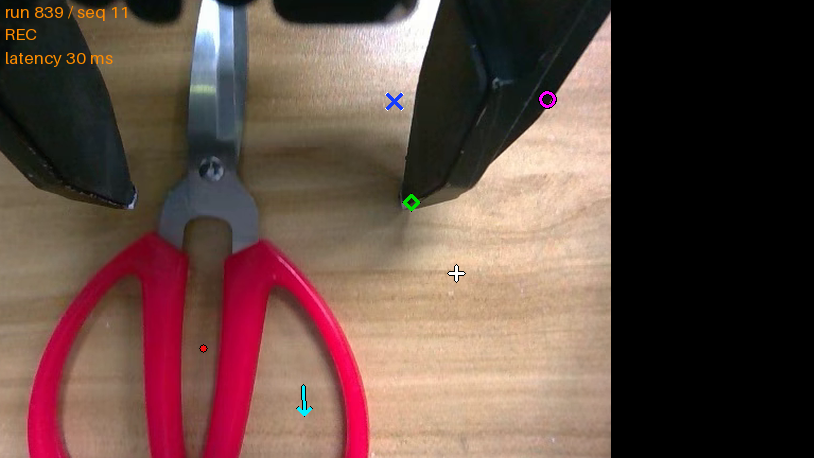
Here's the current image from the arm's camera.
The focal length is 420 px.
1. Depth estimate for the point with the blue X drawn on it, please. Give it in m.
0.106 meters.
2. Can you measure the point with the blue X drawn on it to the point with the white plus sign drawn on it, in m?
0.047 meters.
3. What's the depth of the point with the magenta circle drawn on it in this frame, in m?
0.064 meters.
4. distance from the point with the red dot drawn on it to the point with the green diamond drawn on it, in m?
0.064 meters.
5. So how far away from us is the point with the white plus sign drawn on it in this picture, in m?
0.108 meters.
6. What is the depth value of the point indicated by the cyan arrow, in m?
0.109 meters.
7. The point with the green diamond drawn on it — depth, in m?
0.094 meters.
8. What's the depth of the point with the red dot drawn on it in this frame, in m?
0.109 meters.
